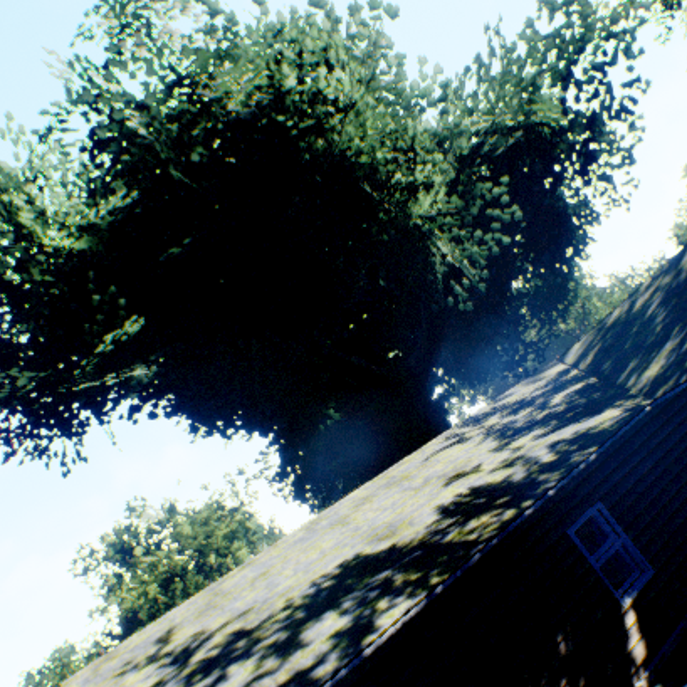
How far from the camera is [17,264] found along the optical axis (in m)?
20.7

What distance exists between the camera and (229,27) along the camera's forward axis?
2229 cm

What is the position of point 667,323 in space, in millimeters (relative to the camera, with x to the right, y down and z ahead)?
(6845, -426, 10627)

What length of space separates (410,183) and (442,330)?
793 cm

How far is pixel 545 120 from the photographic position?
21.6 m

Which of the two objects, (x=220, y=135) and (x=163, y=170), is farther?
(x=163, y=170)

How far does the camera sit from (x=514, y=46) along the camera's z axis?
19.1 meters

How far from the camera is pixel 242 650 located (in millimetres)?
7395

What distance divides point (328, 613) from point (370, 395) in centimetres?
1978

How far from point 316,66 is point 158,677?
51.1 feet

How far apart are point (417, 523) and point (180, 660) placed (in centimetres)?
428

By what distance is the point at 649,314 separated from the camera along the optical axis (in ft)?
39.5

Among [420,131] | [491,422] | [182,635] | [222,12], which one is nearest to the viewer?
[182,635]

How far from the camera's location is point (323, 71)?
1566cm

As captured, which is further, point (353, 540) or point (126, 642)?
point (126, 642)

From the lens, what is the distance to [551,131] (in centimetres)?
2159

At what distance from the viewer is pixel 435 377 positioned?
100 feet

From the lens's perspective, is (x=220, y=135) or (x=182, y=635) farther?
(x=220, y=135)

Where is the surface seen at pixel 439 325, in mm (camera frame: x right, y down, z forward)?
(4121, -681, 22522)

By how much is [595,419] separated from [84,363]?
46.3 ft

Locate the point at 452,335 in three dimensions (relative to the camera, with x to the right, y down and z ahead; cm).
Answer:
(538, -31, 2574)

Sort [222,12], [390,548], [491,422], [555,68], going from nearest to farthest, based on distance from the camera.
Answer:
[390,548], [491,422], [555,68], [222,12]

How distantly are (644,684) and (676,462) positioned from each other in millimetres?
4506
